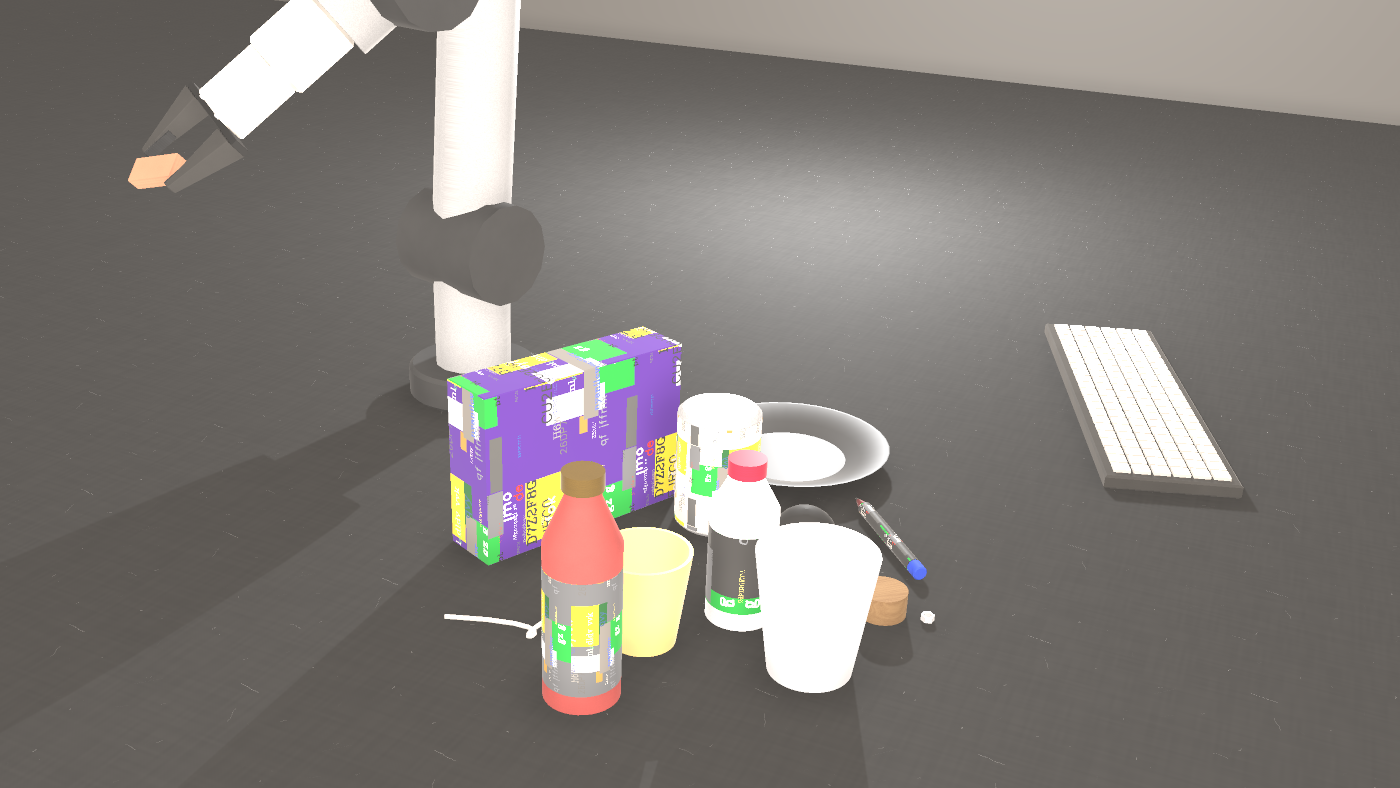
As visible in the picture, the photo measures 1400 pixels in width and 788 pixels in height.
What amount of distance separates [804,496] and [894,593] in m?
0.213

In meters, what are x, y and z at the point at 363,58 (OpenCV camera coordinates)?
(-0.827, -0.825, 3.342)

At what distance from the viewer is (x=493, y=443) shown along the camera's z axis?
1095 millimetres

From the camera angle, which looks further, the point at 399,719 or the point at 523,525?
the point at 523,525

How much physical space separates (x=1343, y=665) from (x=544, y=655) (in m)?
0.613

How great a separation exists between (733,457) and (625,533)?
102 mm

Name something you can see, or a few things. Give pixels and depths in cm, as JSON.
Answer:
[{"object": "bottle", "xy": [737, 541], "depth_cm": 102.7}, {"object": "plate", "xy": [818, 445], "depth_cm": 136.8}]

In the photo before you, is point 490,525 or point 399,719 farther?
point 490,525

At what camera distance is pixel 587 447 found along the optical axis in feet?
3.829

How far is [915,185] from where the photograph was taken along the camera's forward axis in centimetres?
238.6

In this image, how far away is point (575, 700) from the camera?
947mm

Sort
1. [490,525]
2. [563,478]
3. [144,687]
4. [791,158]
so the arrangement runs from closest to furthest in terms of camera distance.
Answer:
[563,478]
[144,687]
[490,525]
[791,158]

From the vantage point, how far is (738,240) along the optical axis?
2.033m

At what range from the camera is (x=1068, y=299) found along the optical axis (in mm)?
1839

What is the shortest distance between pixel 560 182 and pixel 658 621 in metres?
1.420

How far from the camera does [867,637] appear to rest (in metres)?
1.057

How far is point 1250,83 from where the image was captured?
3.168 meters

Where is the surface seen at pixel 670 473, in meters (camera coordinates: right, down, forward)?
(-0.027, 0.073, 1.249)
